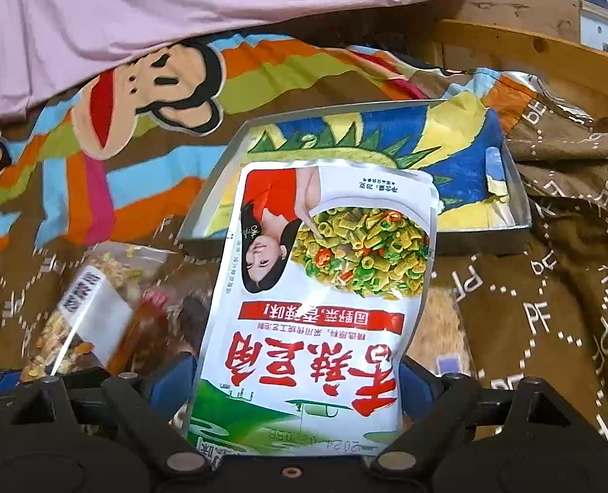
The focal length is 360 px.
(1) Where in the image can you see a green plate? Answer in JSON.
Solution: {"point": null}
(2) Tell me which of the point at (238, 301) and the point at (195, 323) is more distant from the lens. Answer in JSON.
Solution: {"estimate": "point at (195, 323)"}
(3) The white snack pouch at (322, 285) is how far from the camera? Use mm. Answer in JSON.
Solution: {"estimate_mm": 127}
